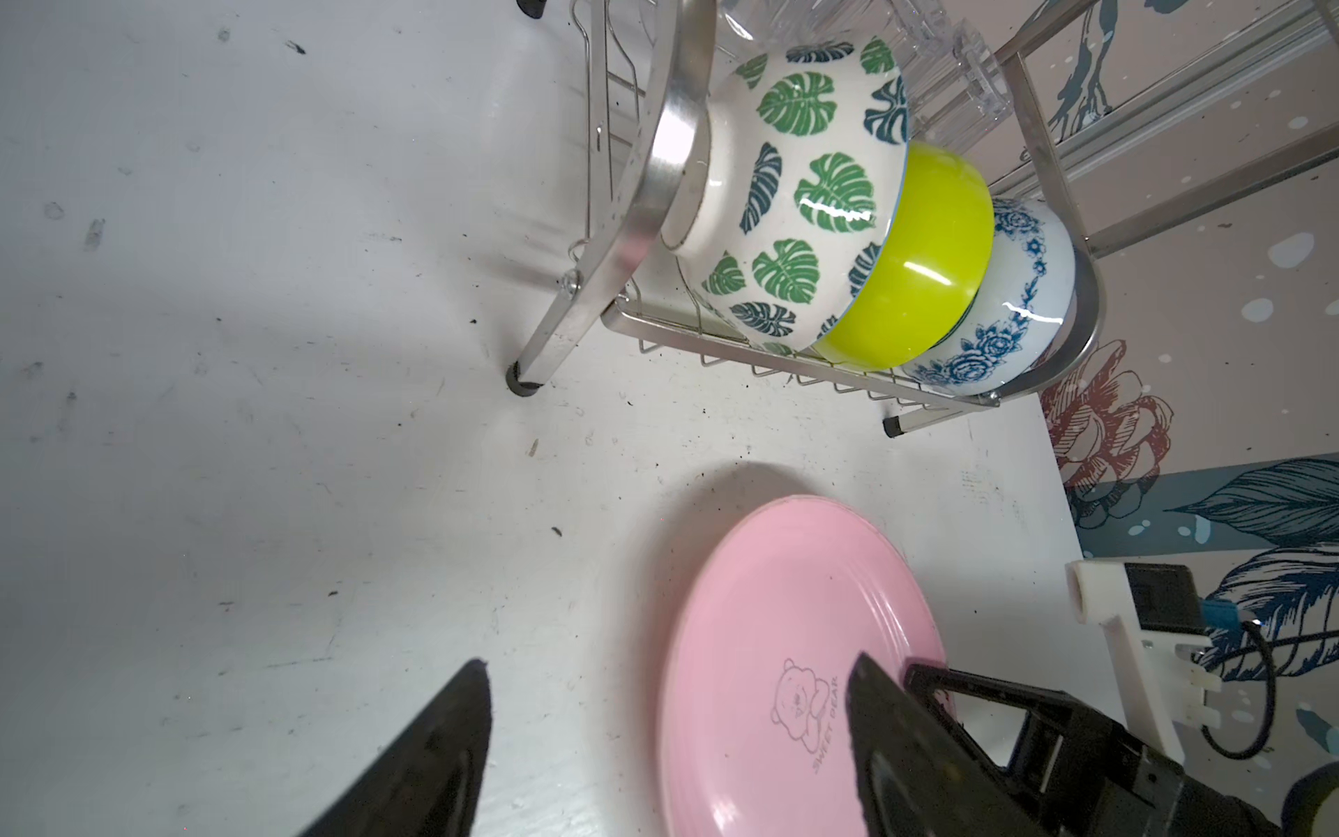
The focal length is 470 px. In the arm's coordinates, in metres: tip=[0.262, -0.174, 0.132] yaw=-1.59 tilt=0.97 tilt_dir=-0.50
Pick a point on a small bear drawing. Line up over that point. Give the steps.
Small bear drawing: pixel (797, 702)
Where the gripper would land: (489, 639)
Error right in the picture ≈ 0.165 m
Error up in the picture ≈ -0.037 m
Picture right, in the arm's axes = (cos(yaw), sin(yaw)) = (cos(-1.59), sin(-1.59)) = (-0.019, -1.000)
Picture up, in the arm's axes = (-sin(yaw), cos(yaw)) = (1.000, -0.019)
Move = error right · picture right + error up · picture up = 0.165 · (-0.019, -1.000) + (-0.037) · (1.000, -0.019) = (-0.040, -0.164) m
New position = tip + move = (0.262, -0.174) + (-0.040, -0.164) = (0.222, -0.338) m
Length of the move = √((-0.040)² + (-0.164)²) = 0.169 m
Lined up already (within 0.02 m)? 0.169 ≥ 0.02, so no
